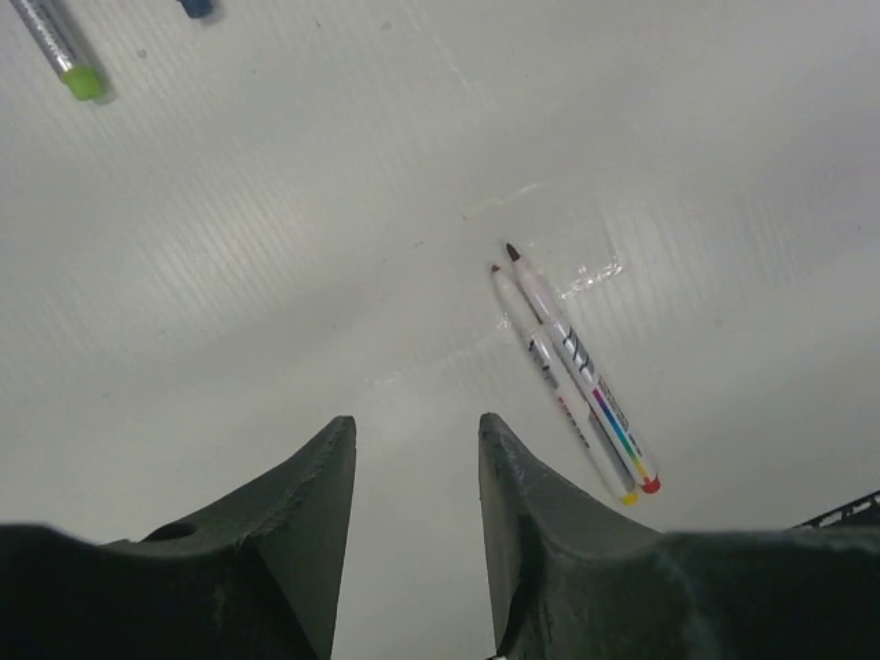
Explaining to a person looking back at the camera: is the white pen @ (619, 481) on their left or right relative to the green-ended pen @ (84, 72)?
left

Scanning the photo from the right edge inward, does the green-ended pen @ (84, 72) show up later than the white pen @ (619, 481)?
yes

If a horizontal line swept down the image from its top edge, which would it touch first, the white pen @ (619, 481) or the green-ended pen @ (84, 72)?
the green-ended pen

